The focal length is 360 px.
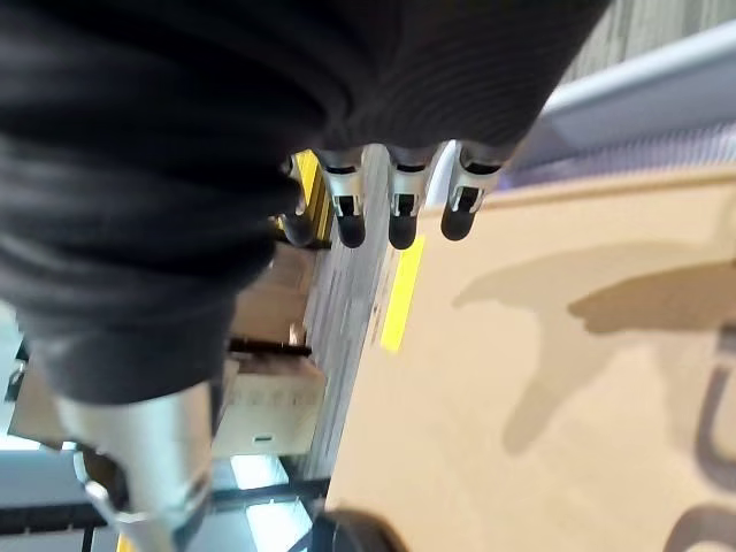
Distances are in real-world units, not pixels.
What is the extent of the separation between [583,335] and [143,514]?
0.693ft

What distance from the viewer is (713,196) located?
0.16 metres

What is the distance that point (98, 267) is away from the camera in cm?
5.0

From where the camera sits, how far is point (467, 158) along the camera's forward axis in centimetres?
10.8

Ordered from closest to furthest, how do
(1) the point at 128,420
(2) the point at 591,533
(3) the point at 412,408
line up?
(1) the point at 128,420, (2) the point at 591,533, (3) the point at 412,408

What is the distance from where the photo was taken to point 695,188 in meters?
0.17

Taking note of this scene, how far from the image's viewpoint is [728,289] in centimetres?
15.0

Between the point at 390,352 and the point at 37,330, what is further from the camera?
the point at 390,352

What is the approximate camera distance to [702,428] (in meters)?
0.15

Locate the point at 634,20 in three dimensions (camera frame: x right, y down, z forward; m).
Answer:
(0.579, -0.555, 0.730)

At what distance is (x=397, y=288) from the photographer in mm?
355

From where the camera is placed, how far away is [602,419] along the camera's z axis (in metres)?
0.19

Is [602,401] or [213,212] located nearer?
[213,212]

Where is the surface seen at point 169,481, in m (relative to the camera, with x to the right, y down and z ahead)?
(-0.036, 0.037, 0.073)

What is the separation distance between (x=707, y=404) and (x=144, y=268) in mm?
211

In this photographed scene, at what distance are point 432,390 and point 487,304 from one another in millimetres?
87

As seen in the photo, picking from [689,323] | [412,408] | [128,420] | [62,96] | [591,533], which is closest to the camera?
[62,96]

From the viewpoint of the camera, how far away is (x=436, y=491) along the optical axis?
0.28m

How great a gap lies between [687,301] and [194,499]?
0.676ft

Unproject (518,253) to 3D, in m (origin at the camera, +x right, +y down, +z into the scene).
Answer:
(0.110, -0.026, 0.240)

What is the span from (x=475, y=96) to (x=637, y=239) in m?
0.16

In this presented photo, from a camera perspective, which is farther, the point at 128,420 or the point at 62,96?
the point at 128,420

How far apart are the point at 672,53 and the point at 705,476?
25.9 cm
